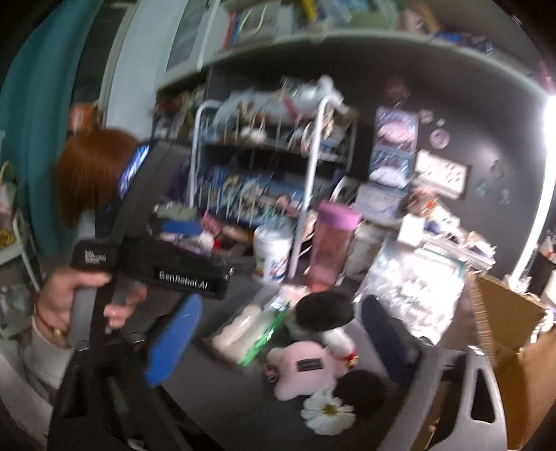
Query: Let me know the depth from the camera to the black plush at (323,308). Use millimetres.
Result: 234 mm
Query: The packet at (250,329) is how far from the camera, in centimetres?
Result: 25.6 cm
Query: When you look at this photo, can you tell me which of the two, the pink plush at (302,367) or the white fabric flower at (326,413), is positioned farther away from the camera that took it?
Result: the pink plush
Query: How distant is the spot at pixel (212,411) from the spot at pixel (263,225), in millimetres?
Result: 366 mm
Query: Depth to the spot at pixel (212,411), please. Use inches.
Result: 6.5 in
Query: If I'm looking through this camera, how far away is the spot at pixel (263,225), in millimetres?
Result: 461 mm
